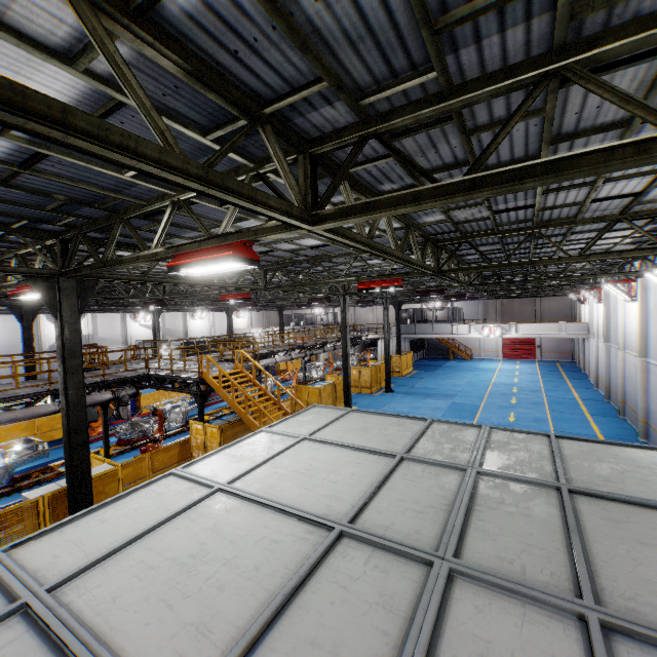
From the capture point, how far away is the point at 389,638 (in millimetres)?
2348

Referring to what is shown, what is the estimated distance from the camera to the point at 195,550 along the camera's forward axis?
10.9 ft

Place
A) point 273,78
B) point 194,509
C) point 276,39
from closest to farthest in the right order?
point 276,39
point 273,78
point 194,509

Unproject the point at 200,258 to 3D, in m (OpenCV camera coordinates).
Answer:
(-2.05, -1.13, 5.26)

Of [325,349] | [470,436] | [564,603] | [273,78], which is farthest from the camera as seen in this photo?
[325,349]

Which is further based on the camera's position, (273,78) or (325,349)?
(325,349)

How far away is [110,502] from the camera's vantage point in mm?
4227

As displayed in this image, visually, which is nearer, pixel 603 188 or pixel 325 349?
pixel 603 188

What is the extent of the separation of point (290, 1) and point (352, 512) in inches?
188

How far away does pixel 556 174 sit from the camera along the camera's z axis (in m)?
3.08

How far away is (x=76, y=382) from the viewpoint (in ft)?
27.7

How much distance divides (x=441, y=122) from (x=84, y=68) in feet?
12.3

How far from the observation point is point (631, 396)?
17984 mm

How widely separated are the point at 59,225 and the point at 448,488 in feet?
31.3

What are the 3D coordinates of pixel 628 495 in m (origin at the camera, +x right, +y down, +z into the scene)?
(3.55, 1.97, 3.88)

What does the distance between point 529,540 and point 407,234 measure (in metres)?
6.78

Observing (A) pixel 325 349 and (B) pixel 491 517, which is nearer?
(B) pixel 491 517

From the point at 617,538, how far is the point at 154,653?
4199 millimetres

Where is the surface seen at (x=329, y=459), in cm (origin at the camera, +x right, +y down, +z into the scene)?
(1, 211, 529)

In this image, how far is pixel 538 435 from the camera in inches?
233

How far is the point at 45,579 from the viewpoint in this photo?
3.01 m

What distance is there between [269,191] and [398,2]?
4039 mm

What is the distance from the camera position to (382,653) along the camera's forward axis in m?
2.24
